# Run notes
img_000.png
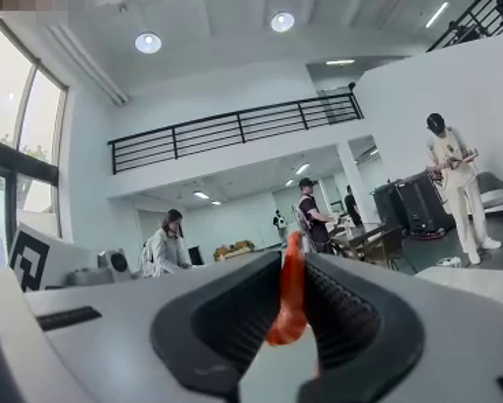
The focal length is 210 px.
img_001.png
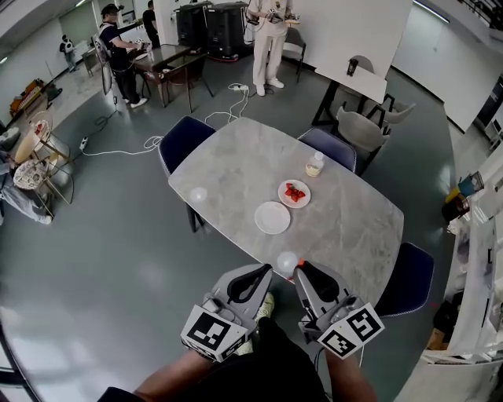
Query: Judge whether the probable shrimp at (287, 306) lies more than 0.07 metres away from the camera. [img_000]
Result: Yes.
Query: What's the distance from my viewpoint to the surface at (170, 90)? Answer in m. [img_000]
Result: 4.40 metres.
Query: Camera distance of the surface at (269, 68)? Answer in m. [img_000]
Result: 4.29 metres.
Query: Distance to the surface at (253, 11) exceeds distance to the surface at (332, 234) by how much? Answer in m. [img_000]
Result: 0.62 metres.
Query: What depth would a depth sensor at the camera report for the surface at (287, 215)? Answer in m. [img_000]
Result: 6.11 metres.
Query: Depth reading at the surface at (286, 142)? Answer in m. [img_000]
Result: 4.15 metres.
